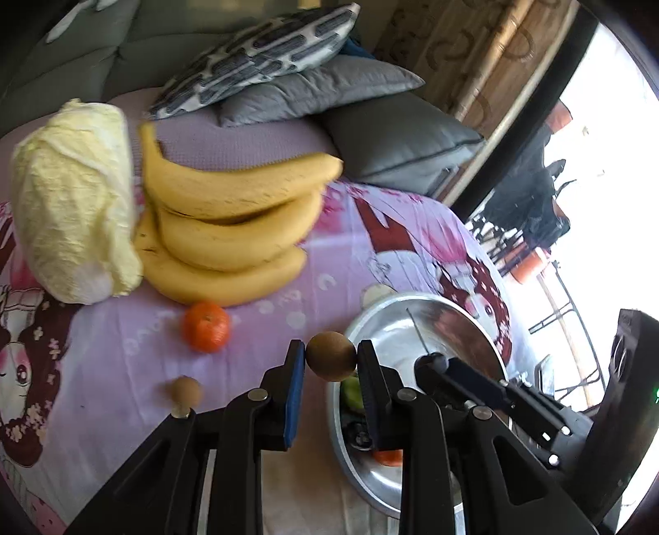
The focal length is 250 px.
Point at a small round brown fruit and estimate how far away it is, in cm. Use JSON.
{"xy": [330, 353], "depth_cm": 11.8}
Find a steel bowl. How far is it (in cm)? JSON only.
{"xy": [449, 331], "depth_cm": 27.5}
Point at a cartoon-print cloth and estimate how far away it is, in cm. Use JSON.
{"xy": [129, 350], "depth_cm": 15.4}
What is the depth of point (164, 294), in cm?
17.9
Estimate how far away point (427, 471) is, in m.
0.046
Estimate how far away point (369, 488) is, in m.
0.140
